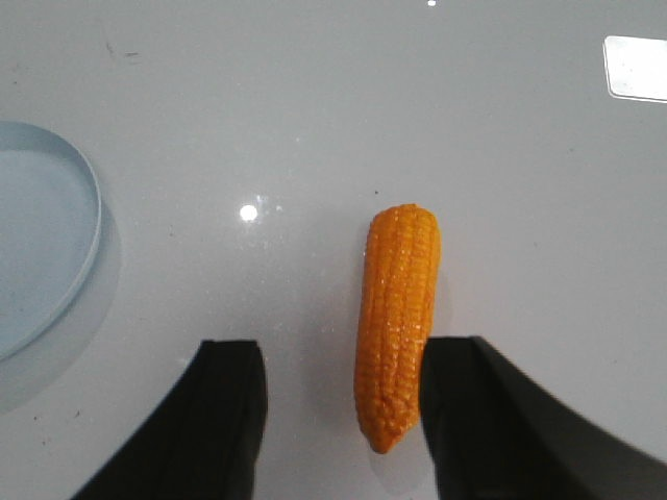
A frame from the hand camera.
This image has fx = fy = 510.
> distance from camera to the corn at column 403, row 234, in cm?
Roughly 29.0 centimeters.
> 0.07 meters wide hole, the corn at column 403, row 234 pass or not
Yes.
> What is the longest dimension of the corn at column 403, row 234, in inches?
Roughly 5.4 inches.
